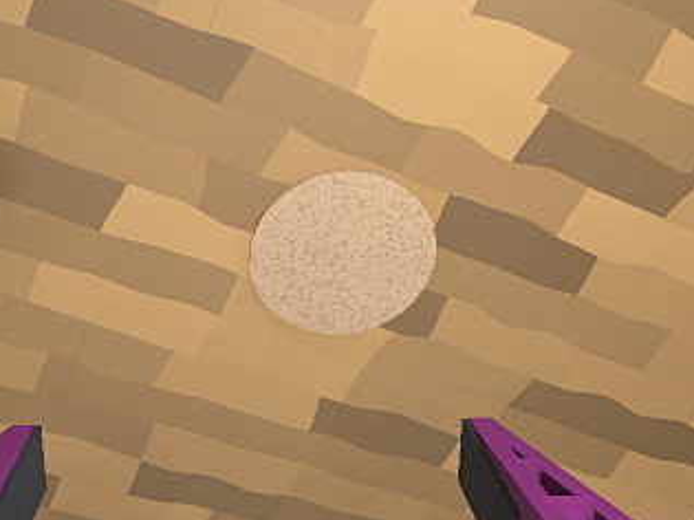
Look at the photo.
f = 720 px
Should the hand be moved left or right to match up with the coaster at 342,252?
Right.

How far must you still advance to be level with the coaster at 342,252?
22.7cm.

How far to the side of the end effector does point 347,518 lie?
Right by 6.1cm.

